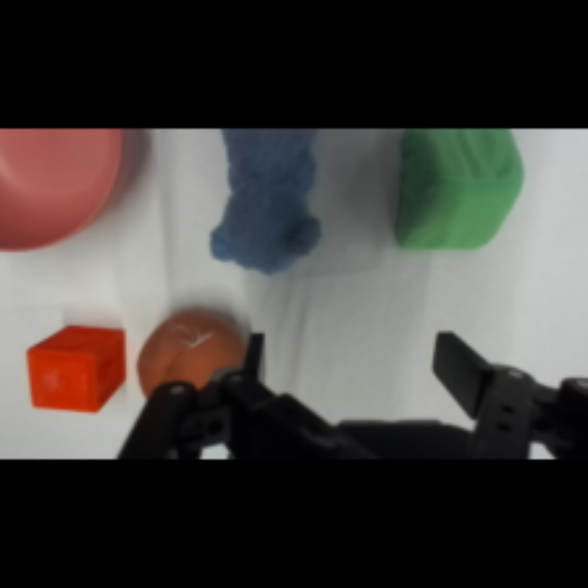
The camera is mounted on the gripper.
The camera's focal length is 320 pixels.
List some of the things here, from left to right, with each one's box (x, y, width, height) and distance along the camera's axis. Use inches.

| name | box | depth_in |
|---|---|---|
| pink bowl | [0, 129, 123, 123] | 10.5 |
| red cube | [26, 326, 100, 86] | 10.3 |
| orange ball | [139, 310, 108, 86] | 9.5 |
| blue teddy bear | [213, 129, 107, 147] | 8.1 |
| green block | [396, 129, 129, 120] | 8.5 |

